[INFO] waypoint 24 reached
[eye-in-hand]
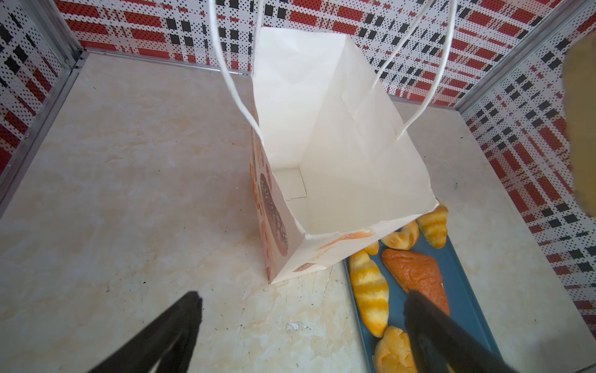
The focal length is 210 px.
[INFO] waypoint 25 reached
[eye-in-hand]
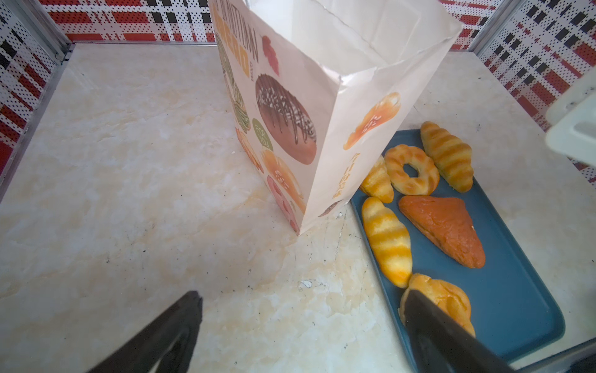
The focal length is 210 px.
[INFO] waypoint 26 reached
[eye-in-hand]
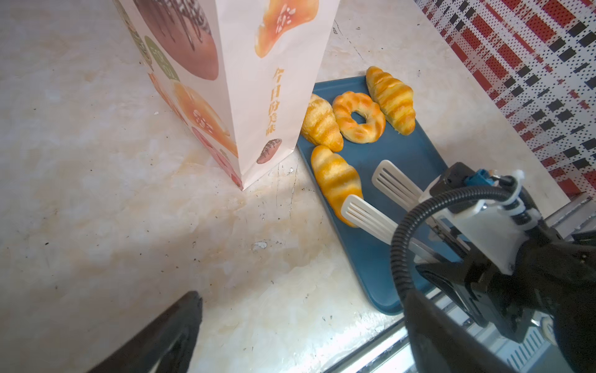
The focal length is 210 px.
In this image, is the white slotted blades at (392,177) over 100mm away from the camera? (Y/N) Y
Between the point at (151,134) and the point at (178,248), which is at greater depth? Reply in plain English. Of the point at (151,134) and the point at (178,248), the more distant from the viewpoint is the point at (151,134).
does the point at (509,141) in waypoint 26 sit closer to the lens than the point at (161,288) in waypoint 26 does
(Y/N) N
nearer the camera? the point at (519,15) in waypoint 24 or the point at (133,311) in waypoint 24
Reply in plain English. Measured from the camera, the closer of the point at (519,15) in waypoint 24 and the point at (133,311) in waypoint 24 is the point at (133,311) in waypoint 24.
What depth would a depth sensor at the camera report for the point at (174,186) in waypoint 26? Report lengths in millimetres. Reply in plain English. The z-distance from the camera to the point at (174,186) in waypoint 26 is 286mm.
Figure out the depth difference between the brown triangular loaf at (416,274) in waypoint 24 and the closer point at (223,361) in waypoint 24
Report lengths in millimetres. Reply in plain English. The front-to-back separation from the point at (223,361) in waypoint 24 back to the brown triangular loaf at (416,274) in waypoint 24 is 85mm.
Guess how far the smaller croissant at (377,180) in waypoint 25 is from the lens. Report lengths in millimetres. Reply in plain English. The distance between the lens and the smaller croissant at (377,180) in waypoint 25 is 354mm.
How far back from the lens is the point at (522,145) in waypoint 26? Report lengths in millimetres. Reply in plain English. The image puts the point at (522,145) in waypoint 26 at a depth of 518mm.
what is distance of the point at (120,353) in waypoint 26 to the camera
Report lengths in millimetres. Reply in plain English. Along the camera's viewing axis, the point at (120,353) in waypoint 26 is 62mm out.
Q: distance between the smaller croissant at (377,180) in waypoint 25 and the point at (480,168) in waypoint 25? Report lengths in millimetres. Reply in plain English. In the real scene, the smaller croissant at (377,180) in waypoint 25 and the point at (480,168) in waypoint 25 are separated by 278mm, point to point.
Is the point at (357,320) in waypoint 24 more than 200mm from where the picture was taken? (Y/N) Y
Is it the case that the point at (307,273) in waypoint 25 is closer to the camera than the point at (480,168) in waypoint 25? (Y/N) Y
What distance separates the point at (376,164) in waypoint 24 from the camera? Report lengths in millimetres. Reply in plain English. The point at (376,164) in waypoint 24 lies at roughly 233mm from the camera.
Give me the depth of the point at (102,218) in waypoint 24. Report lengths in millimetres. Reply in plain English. The camera sees the point at (102,218) in waypoint 24 at a depth of 331mm.
